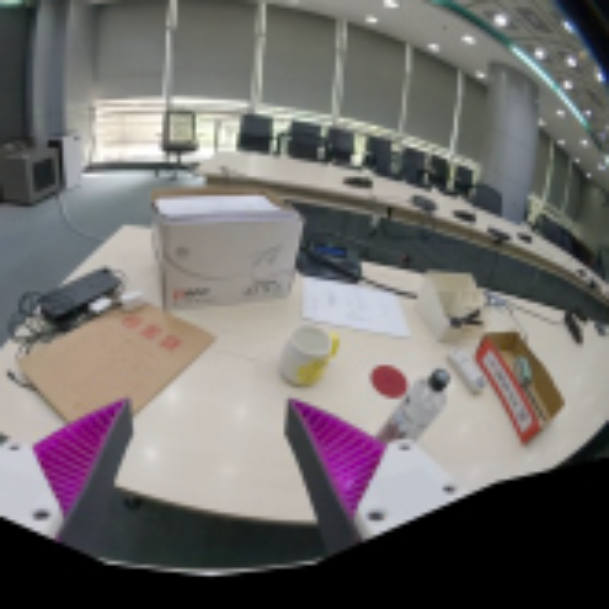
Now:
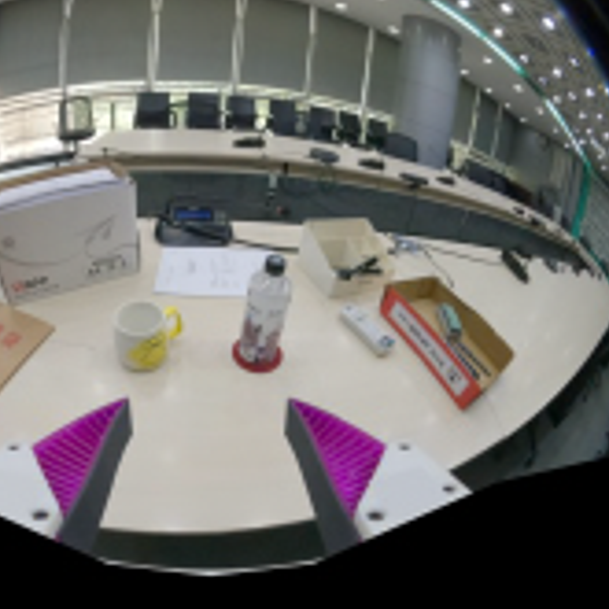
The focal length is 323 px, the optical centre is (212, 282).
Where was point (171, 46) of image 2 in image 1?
[275, 71]
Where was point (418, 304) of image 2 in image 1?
[504, 354]
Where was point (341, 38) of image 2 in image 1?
[433, 79]
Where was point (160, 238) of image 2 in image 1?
[300, 267]
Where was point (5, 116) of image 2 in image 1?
[105, 117]
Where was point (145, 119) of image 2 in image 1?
[248, 142]
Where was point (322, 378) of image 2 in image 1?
hidden
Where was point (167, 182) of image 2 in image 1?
hidden
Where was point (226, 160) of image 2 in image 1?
[337, 197]
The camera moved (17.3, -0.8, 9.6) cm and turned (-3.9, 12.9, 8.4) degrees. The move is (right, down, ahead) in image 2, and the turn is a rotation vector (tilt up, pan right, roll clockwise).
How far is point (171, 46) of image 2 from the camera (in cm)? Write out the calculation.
Match in image 1: (275, 71)
Lens distortion: too large to triangulate
Depth by eye ≈ 400.2 cm
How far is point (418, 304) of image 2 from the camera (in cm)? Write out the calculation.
Match in image 1: (504, 354)
Lens distortion: too large to triangulate
Depth by eye ≈ 71.8 cm
